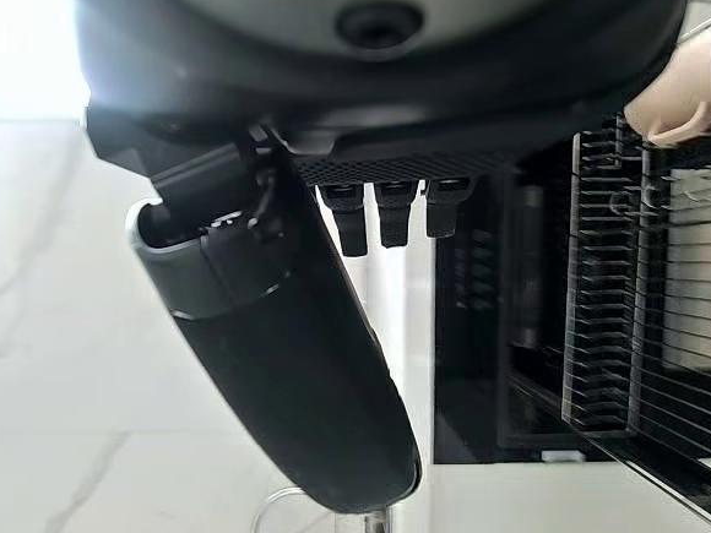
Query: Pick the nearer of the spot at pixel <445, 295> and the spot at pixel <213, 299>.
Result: the spot at pixel <213, 299>
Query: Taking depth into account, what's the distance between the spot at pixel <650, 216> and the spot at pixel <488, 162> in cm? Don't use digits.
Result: fifty-five centimetres
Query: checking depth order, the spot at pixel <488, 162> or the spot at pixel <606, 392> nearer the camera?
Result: the spot at pixel <488, 162>
